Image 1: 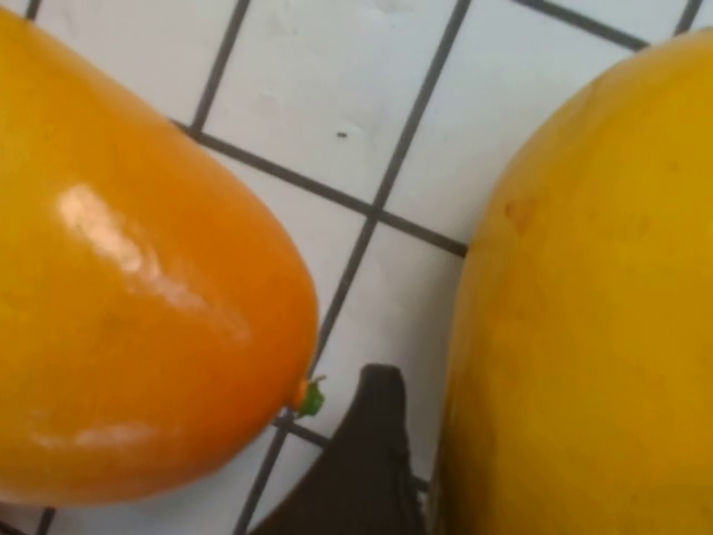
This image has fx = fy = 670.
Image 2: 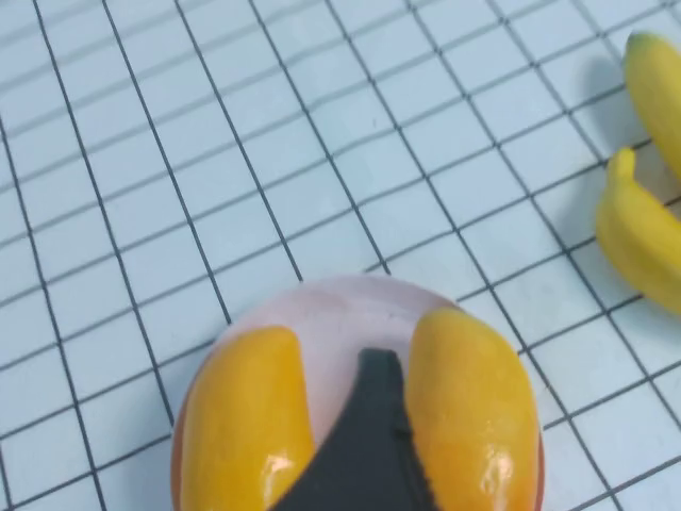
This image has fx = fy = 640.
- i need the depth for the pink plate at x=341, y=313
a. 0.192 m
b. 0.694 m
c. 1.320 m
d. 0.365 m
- d
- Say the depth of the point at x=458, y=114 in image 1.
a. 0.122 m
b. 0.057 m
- a
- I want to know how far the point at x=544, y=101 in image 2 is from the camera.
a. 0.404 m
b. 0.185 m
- a
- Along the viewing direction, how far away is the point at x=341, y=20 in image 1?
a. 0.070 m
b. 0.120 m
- b
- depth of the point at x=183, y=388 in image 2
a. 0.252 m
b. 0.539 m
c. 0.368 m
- c
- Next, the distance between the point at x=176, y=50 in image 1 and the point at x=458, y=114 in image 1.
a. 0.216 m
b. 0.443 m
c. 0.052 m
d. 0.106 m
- c
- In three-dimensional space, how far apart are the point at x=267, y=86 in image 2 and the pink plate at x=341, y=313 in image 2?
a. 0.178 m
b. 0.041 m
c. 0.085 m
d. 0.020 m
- a
